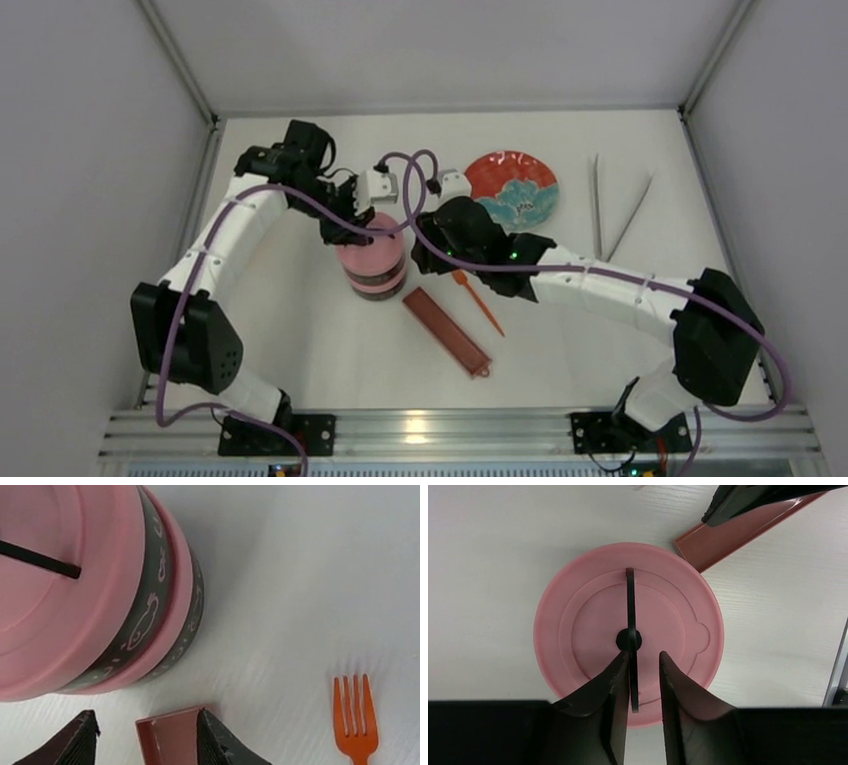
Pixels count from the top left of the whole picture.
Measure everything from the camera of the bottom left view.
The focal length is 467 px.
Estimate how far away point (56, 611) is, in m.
0.17
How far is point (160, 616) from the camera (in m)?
0.21
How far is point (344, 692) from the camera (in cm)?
26.5
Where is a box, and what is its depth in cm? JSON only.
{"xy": [157, 601], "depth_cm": 20.4}
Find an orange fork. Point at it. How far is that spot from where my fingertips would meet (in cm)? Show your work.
Where the fingertips would meet: at (143, 717), depth: about 14.9 cm
Orange fork: at (358, 734), depth: about 26.2 cm
Forward = object depth - fingertip depth = 26.2 - 14.9 = 11.3 cm
Right of the fingertips: about 11.9 cm
Down from the fingertips: about 2.6 cm
Total distance = sqrt(forward^2 + right^2 + down^2) = sqrt(11.3^2 + 11.9^2 + 2.6^2) = 16.6 cm
